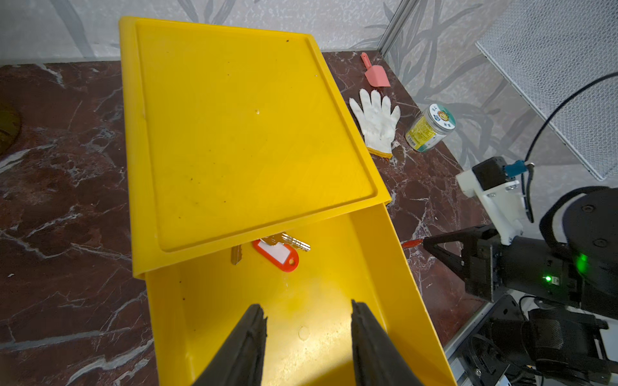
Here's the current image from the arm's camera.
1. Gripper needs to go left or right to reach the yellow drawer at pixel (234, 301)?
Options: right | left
left
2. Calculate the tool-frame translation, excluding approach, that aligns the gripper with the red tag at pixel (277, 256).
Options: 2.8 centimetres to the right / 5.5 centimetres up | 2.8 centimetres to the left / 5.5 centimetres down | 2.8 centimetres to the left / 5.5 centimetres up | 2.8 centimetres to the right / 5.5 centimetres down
2.8 centimetres to the left / 5.5 centimetres down
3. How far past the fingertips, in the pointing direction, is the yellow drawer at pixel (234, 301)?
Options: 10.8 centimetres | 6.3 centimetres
6.3 centimetres
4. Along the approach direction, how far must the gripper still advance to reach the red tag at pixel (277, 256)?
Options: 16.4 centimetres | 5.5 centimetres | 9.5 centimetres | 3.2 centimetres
9.5 centimetres
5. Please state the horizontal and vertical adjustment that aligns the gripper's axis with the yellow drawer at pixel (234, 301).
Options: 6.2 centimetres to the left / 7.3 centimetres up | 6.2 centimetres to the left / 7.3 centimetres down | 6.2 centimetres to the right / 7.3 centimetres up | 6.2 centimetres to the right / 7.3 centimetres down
6.2 centimetres to the left / 7.3 centimetres down
